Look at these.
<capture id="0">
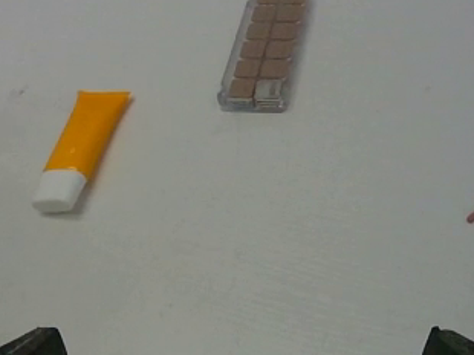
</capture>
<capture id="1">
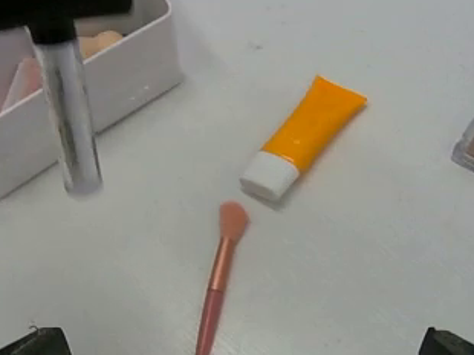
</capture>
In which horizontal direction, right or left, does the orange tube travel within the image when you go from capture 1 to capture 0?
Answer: Left
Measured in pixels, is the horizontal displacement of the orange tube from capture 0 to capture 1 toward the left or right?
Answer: Right
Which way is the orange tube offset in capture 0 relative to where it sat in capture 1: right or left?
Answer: Left
